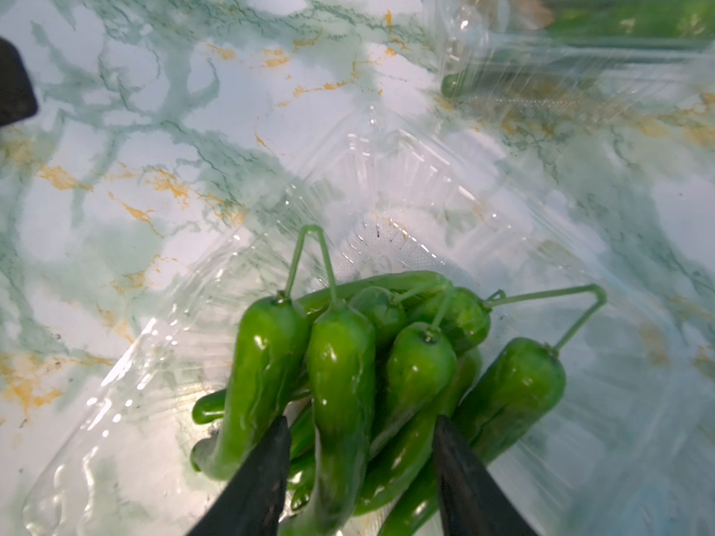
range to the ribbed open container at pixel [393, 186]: 163 millimeters
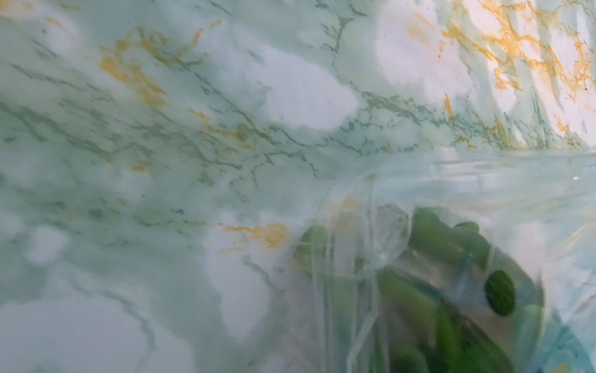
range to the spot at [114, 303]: 108 millimeters
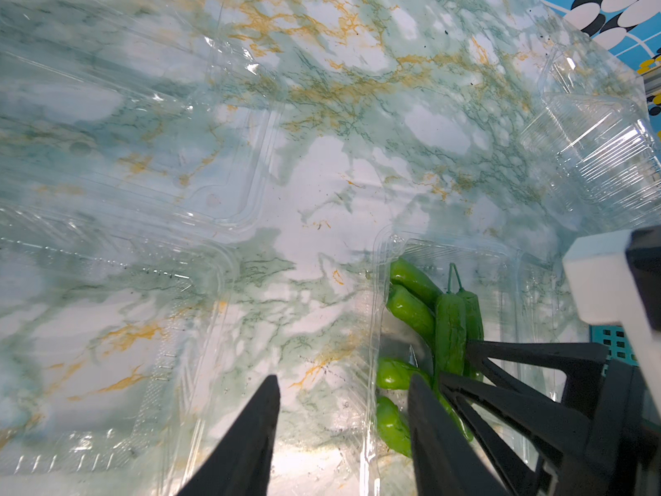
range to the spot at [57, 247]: 152 millimeters
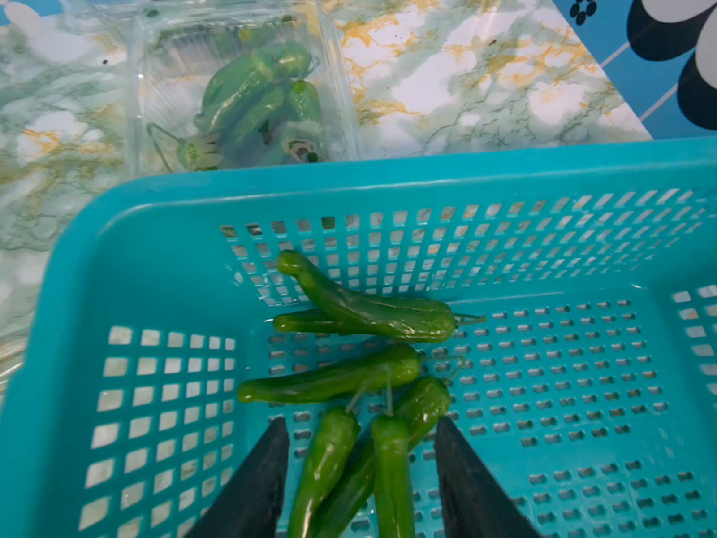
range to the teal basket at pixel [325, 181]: 113 millimeters
